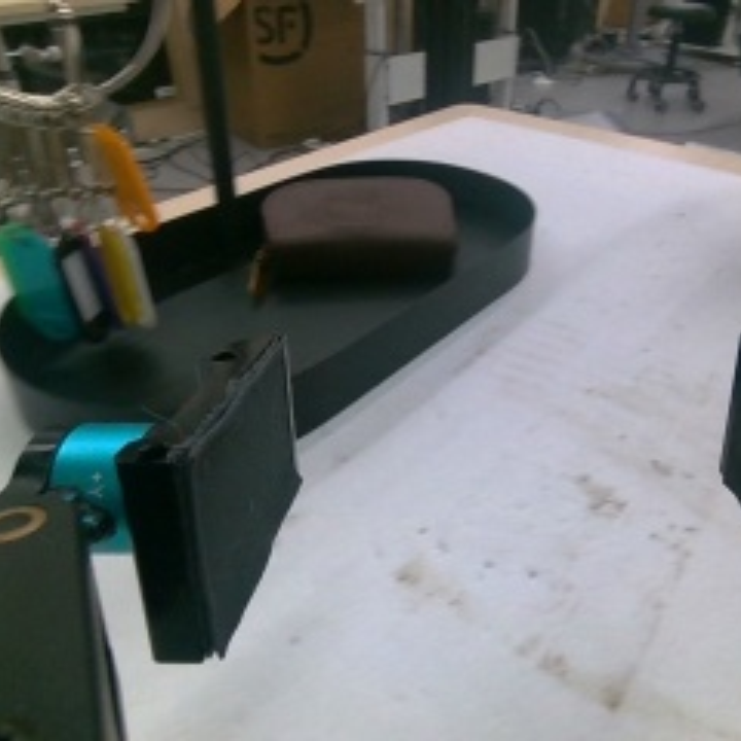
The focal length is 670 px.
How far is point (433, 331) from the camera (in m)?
0.315
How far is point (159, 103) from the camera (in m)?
2.519
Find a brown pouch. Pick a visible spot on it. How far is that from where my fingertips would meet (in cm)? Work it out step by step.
Where the fingertips would meet: pixel (508, 414), depth ~ 11.4 cm
Brown pouch: pixel (356, 230), depth ~ 36.0 cm
Forward = object depth - fingertip depth = 36.0 - 11.4 = 24.6 cm
Right of the fingertips ~ -6.0 cm
Down from the fingertips ~ -8.3 cm
Total distance = sqrt(forward**2 + right**2 + down**2) = sqrt(24.6**2 + (-6.0)**2 + (-8.3)**2) = 26.6 cm
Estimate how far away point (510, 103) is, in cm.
282.8
